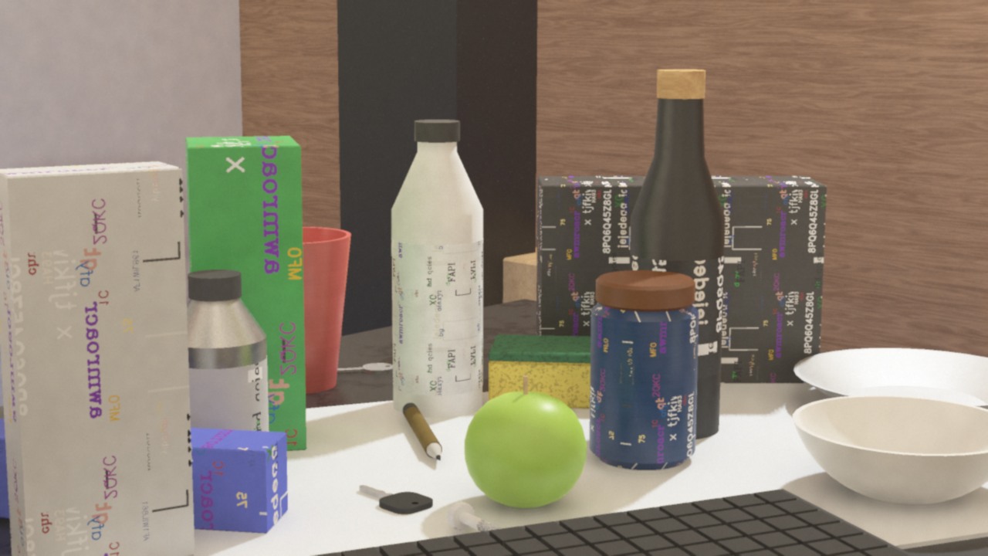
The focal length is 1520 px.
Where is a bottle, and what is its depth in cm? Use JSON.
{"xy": [438, 280], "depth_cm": 99.8}
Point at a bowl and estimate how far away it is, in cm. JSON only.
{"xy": [899, 435], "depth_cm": 91.2}
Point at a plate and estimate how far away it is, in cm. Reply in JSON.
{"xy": [898, 374], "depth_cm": 109.8}
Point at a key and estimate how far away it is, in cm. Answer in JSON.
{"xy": [370, 368], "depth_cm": 114.9}
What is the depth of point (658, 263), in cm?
94.6
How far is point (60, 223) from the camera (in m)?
0.70
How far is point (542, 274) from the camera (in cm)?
109.0
